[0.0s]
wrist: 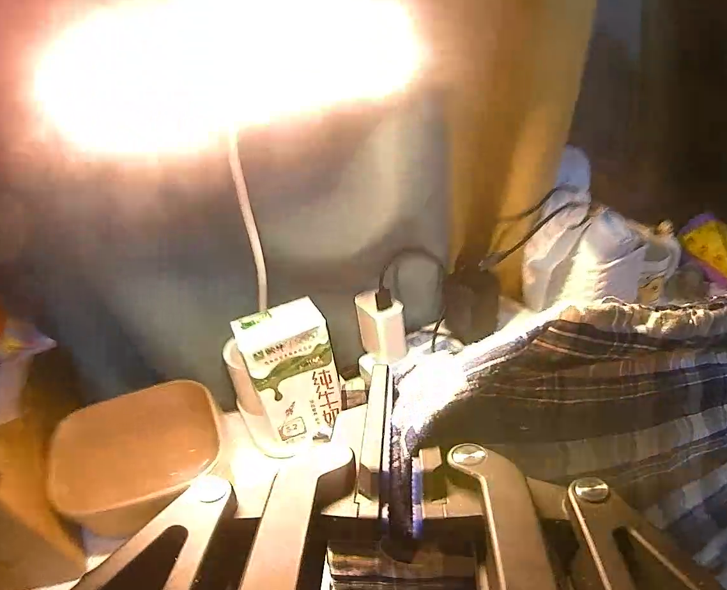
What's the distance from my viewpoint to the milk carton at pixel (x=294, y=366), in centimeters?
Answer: 27.4
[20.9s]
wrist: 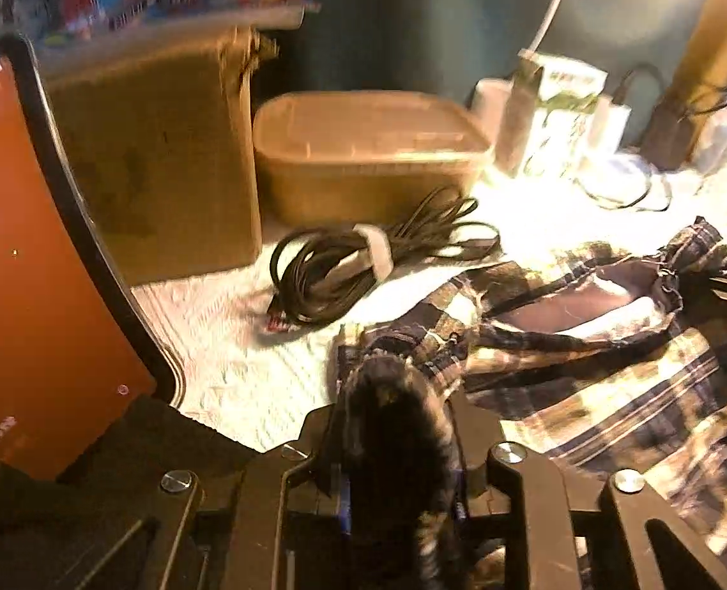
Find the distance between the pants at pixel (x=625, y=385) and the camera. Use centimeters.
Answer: 12.3
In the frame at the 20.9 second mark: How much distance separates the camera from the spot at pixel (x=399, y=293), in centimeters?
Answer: 22.6
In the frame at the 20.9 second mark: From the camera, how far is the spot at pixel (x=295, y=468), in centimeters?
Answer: 7.7
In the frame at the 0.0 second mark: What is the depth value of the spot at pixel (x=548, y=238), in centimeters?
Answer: 34.1
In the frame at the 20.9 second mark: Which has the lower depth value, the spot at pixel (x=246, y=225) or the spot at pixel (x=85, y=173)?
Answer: spot at pixel (x=85, y=173)
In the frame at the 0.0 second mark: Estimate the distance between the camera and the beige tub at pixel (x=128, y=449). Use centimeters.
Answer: 24.4
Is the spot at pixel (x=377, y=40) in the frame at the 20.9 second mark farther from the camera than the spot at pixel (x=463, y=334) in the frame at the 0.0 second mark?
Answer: nope
